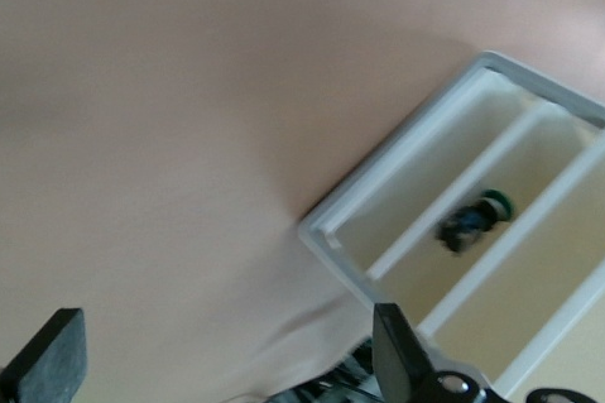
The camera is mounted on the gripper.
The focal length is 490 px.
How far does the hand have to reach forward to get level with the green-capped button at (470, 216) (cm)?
About 33.4 centimeters.
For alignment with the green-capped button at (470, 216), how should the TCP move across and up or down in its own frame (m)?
You'd move 0.223 meters to the right and 0.054 meters down.
